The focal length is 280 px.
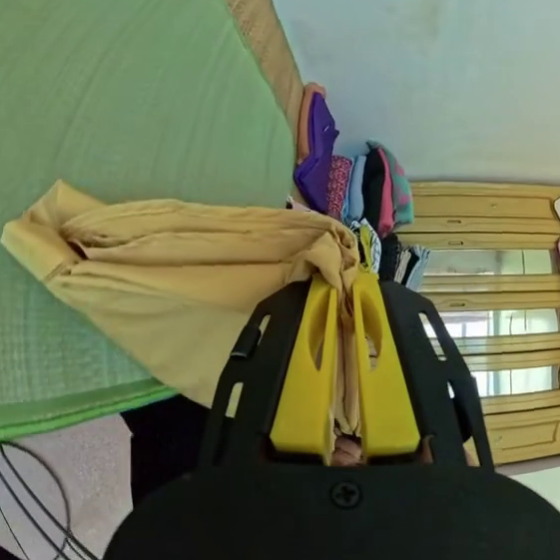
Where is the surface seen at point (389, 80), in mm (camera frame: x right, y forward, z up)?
(510, 1157, 1045)

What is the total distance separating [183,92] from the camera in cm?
53.3

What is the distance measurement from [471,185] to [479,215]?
28.8cm

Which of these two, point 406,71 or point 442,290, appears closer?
point 406,71

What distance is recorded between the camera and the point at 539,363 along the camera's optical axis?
159.8cm

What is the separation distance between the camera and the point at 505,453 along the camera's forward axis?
151.2 cm

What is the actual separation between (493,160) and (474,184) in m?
0.37

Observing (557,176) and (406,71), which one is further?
(557,176)

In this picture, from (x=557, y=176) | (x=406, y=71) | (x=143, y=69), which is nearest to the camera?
(x=143, y=69)

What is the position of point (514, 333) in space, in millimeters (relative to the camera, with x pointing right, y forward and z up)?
(1932, 1757, -461)

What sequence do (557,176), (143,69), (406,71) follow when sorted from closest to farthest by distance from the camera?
(143,69), (406,71), (557,176)

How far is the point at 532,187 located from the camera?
169.6cm

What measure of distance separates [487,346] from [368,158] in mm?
1825

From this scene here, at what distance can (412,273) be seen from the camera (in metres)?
1.71

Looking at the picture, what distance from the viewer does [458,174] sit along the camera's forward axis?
192.2cm

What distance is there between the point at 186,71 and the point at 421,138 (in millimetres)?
1645

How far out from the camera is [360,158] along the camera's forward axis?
6.042ft

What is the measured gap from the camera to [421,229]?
2124 mm

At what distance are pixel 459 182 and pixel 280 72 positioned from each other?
1851 millimetres

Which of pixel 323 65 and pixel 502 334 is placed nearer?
pixel 323 65

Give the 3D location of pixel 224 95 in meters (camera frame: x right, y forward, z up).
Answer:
(-0.177, 0.683, 0.502)

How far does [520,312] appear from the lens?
68.76 inches

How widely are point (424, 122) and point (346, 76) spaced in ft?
2.00
